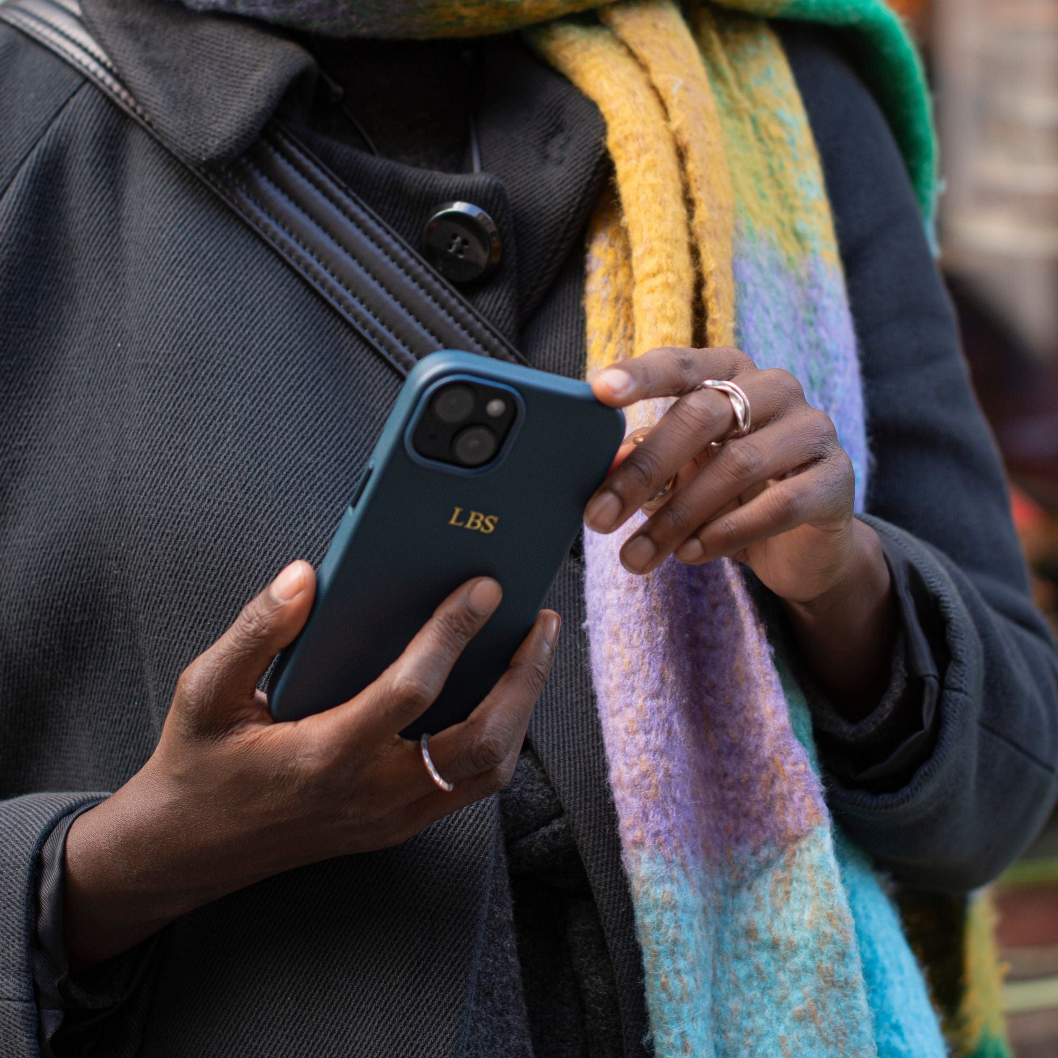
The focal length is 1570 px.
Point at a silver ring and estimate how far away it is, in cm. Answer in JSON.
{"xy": [735, 407], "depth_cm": 59.1}
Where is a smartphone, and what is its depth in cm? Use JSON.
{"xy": [450, 528], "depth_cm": 56.8}
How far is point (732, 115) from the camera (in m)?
0.822
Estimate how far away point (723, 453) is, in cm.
58.8
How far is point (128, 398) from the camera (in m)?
0.699
